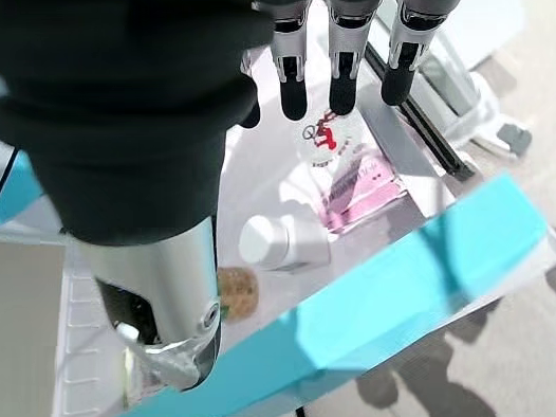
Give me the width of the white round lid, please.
3.9 cm

